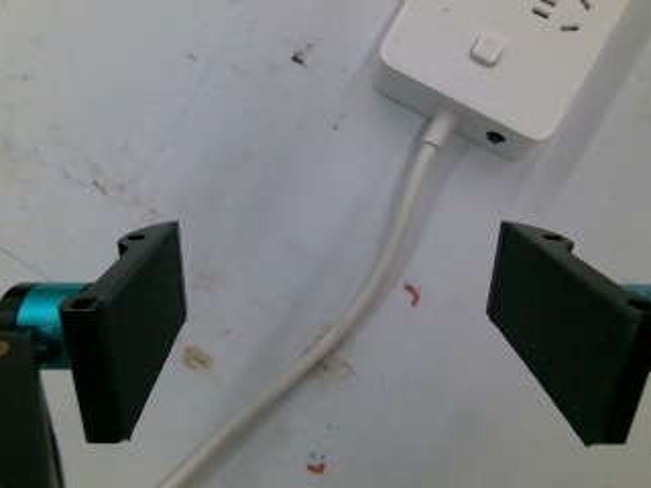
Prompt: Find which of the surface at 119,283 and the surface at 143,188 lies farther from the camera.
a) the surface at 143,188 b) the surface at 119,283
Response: a

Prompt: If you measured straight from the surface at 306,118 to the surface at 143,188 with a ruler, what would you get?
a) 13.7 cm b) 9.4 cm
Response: b

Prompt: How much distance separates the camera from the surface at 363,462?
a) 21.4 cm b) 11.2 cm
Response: a

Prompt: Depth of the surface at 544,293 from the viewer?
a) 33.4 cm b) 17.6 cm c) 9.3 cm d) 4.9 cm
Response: c

